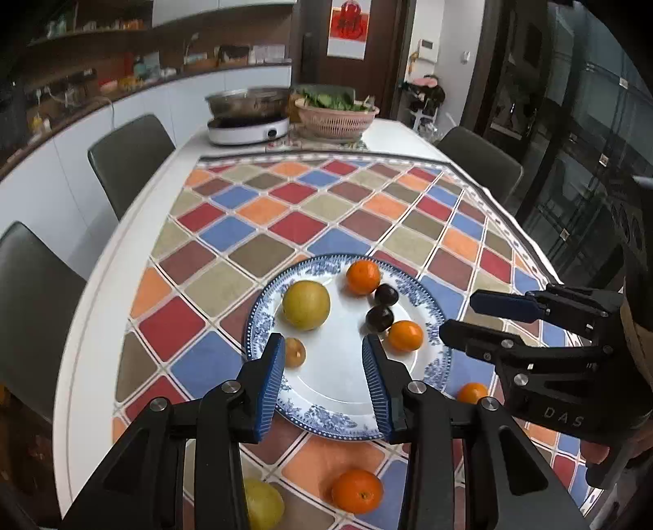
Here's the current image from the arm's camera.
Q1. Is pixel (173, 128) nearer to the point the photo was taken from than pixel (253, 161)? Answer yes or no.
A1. No

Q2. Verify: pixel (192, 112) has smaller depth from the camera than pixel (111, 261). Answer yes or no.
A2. No

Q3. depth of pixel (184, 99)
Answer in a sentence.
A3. Pixel (184, 99) has a depth from the camera of 1.22 meters.

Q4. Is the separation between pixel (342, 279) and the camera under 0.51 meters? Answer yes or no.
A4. Yes

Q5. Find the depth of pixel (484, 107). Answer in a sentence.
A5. As far as I can tell, pixel (484, 107) is 1.23 meters from the camera.

